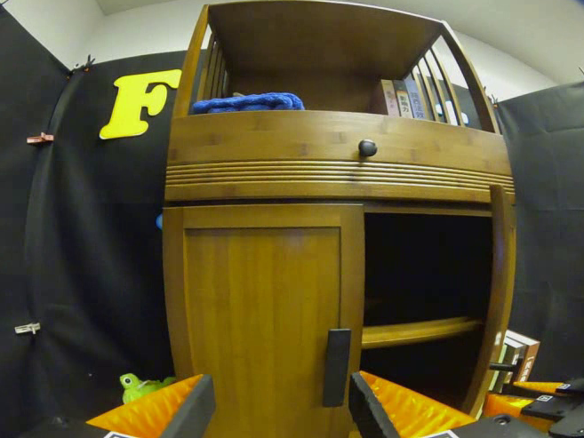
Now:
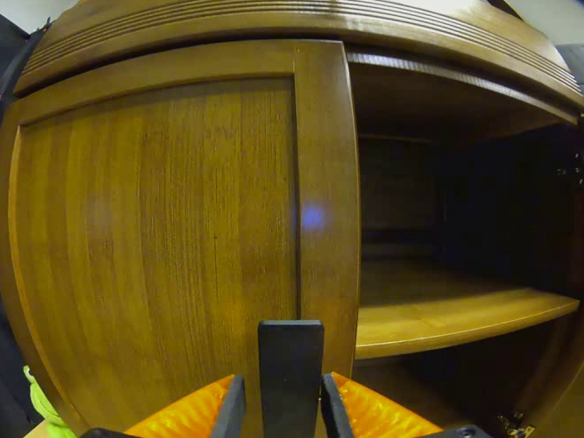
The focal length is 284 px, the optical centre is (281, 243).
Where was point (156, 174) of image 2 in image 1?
[281, 271]
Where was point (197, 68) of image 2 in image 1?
[297, 221]
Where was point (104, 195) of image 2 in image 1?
[253, 277]
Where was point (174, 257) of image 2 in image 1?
[288, 305]
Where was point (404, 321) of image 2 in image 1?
[384, 332]
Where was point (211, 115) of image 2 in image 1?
[305, 246]
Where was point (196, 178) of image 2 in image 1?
[299, 273]
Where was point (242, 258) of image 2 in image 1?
[317, 306]
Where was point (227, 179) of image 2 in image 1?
[312, 275]
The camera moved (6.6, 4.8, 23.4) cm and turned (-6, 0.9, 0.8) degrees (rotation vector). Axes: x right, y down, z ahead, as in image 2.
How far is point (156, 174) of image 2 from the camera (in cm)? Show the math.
Match in image 1: (281, 271)
Lens distortion: too large to triangulate
Estimated depth ≈ 14.9 cm
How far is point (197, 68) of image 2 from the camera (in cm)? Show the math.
Match in image 1: (297, 221)
Lens distortion: too large to triangulate
Estimated depth ≈ 13.7 cm
